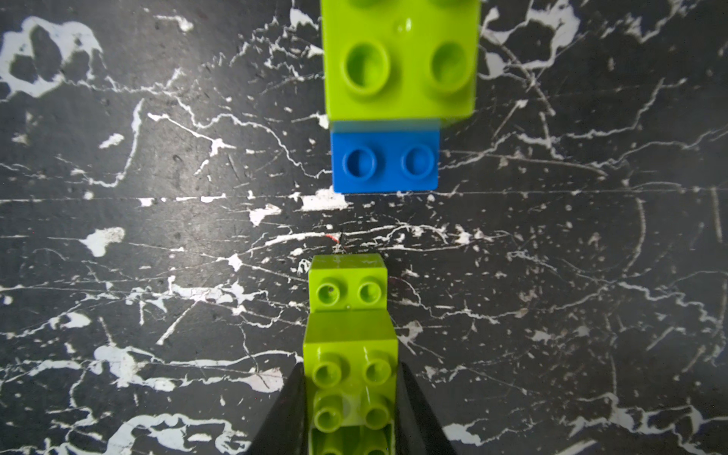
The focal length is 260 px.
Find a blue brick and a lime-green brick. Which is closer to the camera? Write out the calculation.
Blue brick: at (382, 162), depth ~ 7.4 cm
Lime-green brick: at (400, 48), depth ~ 5.1 cm
Comparison: 5.1 < 7.4
Closer: lime-green brick
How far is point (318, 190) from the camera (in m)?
0.114
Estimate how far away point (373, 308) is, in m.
0.100
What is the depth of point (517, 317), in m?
0.131
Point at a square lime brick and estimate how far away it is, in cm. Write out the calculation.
Pixel: (347, 278)
Edges: (308, 284), (386, 280)
Apparent span = sqrt((386 - 308)**2 + (284 - 280)**2) = 78 px
True span ~ 3.0 cm
Distance = focal length * true span / apparent span = 260 * 3.0 / 78 = 10.0 cm
